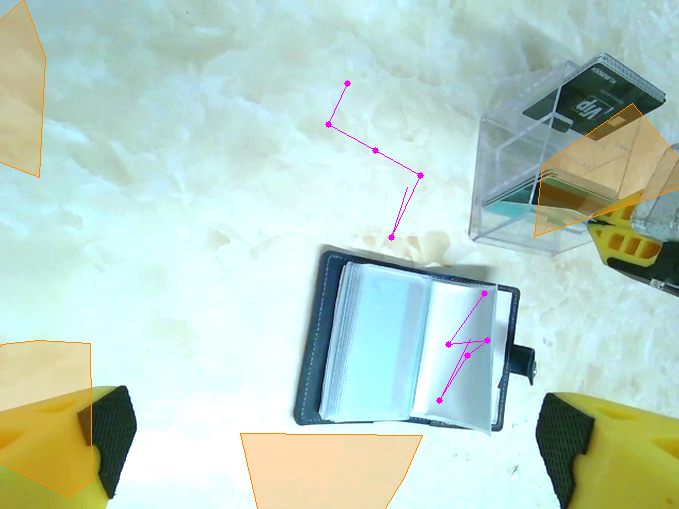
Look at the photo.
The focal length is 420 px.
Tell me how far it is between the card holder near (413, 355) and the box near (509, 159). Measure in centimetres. 17.6
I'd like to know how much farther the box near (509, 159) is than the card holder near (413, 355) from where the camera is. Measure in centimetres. 5.6
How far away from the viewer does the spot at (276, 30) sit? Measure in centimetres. 23.3
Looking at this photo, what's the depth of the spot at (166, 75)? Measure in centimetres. 20.6
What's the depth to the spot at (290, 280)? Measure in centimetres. 24.2
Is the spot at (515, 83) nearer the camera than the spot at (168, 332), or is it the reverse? spot at (168, 332)
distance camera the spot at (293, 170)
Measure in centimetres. 24.1
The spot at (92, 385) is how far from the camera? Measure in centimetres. 19.3
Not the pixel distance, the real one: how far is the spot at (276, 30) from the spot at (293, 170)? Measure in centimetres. 7.9
